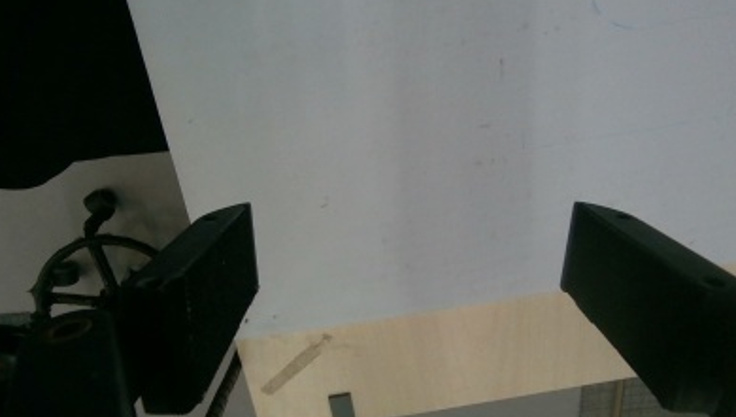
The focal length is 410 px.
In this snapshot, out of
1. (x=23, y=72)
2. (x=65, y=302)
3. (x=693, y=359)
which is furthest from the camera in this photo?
(x=65, y=302)

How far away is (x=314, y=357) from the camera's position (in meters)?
0.370

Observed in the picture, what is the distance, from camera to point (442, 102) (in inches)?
11.23

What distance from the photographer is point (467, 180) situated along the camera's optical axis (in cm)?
30.4

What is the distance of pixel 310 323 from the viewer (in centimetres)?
33.6

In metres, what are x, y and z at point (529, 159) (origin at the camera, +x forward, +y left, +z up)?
(0.301, -0.119, 0.036)

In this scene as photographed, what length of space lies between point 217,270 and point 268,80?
0.731 ft

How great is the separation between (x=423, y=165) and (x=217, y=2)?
173mm

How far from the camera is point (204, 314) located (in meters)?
0.074

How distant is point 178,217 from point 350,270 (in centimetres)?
86.1

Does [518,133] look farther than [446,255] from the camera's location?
No

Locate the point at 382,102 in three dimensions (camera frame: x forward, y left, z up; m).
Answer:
(0.284, -0.010, 0.073)

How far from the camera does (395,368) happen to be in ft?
1.242

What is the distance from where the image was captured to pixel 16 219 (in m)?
1.034

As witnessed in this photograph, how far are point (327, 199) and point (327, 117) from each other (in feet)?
0.194

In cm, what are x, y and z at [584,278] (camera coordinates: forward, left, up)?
(9.4, -5.0, -1.6)

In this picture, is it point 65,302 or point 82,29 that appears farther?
point 65,302

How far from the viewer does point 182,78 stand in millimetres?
273

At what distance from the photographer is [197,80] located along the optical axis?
0.274m

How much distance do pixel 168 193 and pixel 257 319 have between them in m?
0.815

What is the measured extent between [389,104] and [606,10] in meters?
0.159

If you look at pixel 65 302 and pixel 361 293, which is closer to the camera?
pixel 361 293

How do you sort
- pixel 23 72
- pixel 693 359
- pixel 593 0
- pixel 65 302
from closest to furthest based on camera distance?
1. pixel 693 359
2. pixel 593 0
3. pixel 23 72
4. pixel 65 302
